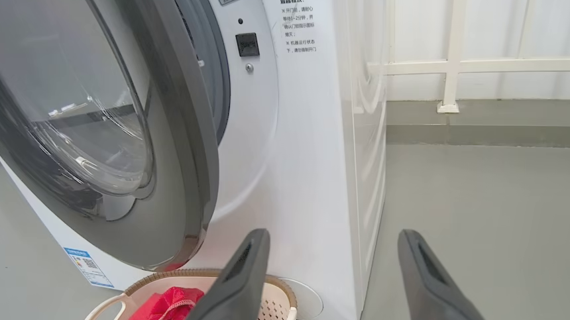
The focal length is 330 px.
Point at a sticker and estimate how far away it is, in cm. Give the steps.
Pixel: (298, 12)
Endpoints: (282, 25), (315, 23)
Apparent span = √((315 - 282)² + (25 - 23)²) = 33 px
Real span ≈ 3.0 cm
Depth = focal length · real span / apparent span = 330 · 3.0 / 33 = 30.0 cm
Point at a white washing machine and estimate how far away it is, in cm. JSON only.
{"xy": [230, 31], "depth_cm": 32.7}
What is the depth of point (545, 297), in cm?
54.7
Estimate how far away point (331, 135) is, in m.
0.338
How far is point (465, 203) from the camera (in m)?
0.804
